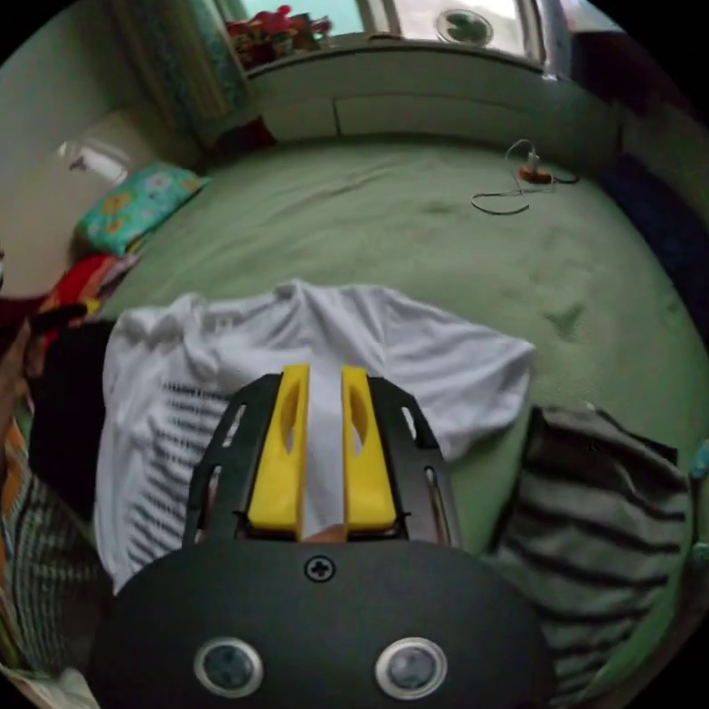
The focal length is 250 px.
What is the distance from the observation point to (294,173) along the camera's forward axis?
741 mm

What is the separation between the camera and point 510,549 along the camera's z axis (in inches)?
5.31

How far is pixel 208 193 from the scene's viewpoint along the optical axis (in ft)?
2.641

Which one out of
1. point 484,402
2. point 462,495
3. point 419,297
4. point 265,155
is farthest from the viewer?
point 265,155

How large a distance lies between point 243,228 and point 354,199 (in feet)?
0.938

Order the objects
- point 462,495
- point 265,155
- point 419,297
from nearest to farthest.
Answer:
point 462,495 < point 419,297 < point 265,155

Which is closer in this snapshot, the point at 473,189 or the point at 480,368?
the point at 480,368

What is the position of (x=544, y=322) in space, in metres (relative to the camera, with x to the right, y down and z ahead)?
(0.283, -0.052, 0.316)

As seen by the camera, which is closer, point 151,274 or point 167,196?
point 151,274

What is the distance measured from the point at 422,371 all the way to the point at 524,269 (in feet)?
0.948

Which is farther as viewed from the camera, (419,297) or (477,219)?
(477,219)

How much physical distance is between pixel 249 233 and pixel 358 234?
0.893 feet

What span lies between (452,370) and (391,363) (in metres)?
0.076

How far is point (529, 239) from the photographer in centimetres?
42.6

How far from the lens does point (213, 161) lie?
1.091m

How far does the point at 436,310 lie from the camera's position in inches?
13.55

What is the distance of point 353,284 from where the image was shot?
39.1 centimetres

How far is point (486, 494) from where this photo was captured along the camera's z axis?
21.5cm

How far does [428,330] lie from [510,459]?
0.615 ft

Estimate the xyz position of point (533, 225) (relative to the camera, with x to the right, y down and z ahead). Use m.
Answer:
(0.404, -0.293, 0.452)

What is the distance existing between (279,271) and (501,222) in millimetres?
474

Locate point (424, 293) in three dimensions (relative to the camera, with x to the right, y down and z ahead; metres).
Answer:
(0.105, -0.091, 0.367)

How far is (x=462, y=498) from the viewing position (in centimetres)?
21.7
